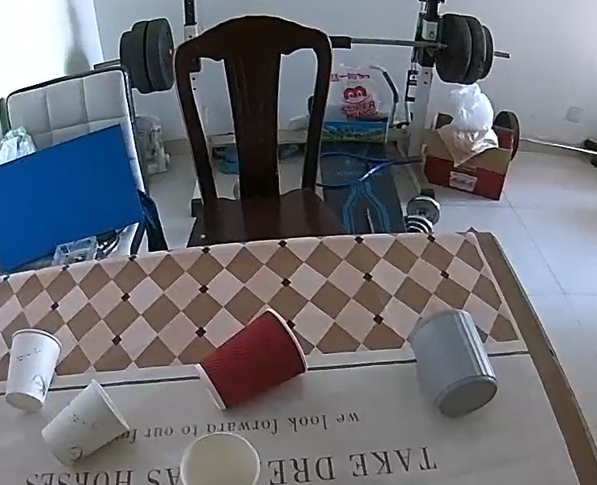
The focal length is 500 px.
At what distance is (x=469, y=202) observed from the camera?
7.290ft

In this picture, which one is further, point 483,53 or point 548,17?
point 548,17

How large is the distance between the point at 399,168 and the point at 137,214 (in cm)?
136.1

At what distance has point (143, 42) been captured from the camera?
183.8cm

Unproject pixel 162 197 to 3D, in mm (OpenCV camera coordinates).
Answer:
(-636, -230, 2304)

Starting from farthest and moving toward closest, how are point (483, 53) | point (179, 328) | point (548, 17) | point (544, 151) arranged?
point (544, 151)
point (548, 17)
point (483, 53)
point (179, 328)

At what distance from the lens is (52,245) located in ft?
4.140

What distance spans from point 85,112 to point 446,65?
1448mm

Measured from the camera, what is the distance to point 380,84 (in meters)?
2.292

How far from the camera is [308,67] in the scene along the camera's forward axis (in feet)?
7.540

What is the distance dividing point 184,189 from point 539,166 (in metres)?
1.881

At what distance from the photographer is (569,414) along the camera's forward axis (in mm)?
544

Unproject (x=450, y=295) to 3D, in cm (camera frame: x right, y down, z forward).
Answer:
(22.3, 7.2, 71.2)

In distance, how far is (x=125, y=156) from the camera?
4.392ft

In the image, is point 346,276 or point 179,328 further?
point 346,276

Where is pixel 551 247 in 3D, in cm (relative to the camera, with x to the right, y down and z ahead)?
(108.3, -2.9, 197.6)

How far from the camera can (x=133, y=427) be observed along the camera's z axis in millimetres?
546

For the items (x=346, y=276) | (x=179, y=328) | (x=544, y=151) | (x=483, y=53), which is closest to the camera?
(x=179, y=328)

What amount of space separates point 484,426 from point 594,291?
1564 mm

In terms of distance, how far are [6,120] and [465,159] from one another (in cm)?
181.8

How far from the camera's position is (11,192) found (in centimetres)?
121.5

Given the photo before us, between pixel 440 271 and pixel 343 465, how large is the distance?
36.1 cm
